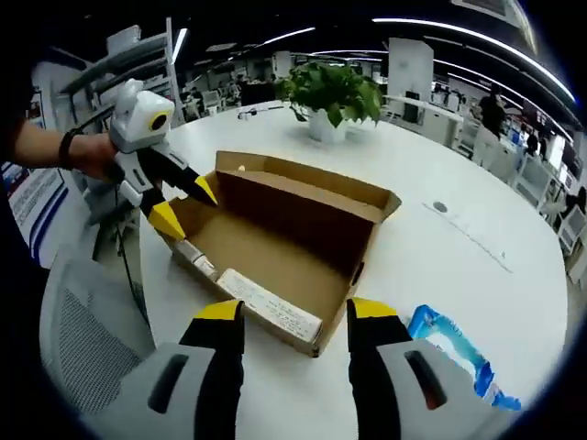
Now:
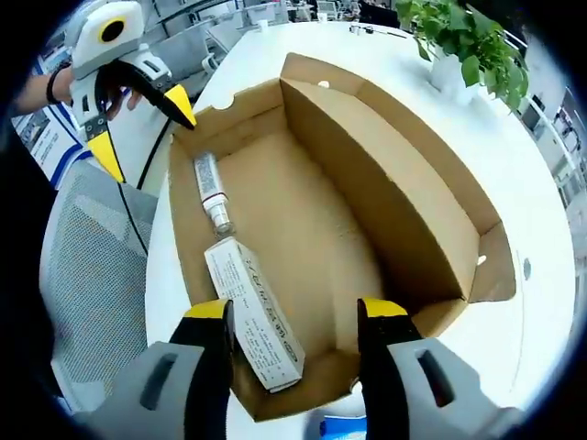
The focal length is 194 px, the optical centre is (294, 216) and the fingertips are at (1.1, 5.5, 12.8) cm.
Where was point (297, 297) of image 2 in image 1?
[288, 293]
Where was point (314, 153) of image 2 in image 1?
[253, 217]
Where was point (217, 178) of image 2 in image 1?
[195, 247]
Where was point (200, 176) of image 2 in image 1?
[183, 248]
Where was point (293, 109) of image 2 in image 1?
[231, 191]
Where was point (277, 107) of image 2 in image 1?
[217, 194]
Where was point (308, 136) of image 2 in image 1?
[246, 206]
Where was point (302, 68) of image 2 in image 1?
[227, 160]
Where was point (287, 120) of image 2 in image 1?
[225, 202]
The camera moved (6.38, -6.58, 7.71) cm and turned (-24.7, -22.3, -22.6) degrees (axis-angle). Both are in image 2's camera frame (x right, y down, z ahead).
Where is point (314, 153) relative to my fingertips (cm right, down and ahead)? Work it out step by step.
Match in image 1: (253, 217)
Lens distortion: small
With the camera's turn undone = (253, 217) rotated by (24.7, 22.3, 22.6) degrees = (350, 127)
Parallax in x = 350 - 314 = 36 px
Pixels from centre = 350 - 294 = 56 px
Depth = (focal length × move right - pixels from centre × move ahead) / parallax = (194 × 6.38 - 56 × 7.71) / 36 = (1237.72 - 431.76) / 36 = 805.96 / 36 = 22.4 cm
Right of the camera ≈ 2.4 cm
Down from the camera ≈ -7.6 cm
Offset = (right, down, depth) - fingertips = (2.4, -7.6, 22.4) - (1.1, 5.5, 12.8) = (1.3, -13.1, 9.6) cm
Is that point where the fingertips would close? no
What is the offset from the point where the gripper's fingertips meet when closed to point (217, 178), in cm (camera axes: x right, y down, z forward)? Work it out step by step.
Match in image 1: (195, 247)
Lens distortion: too large to triangulate
Depth by eye ≈ 21.7 cm
Right of the camera ≈ -9.2 cm
Down from the camera ≈ -4.6 cm
Offset = (right, down, depth) - fingertips = (-9.2, -4.6, 21.7) - (1.1, 5.5, 12.8) = (-10.3, -10.1, 8.9) cm
Is that point where the fingertips would close? no
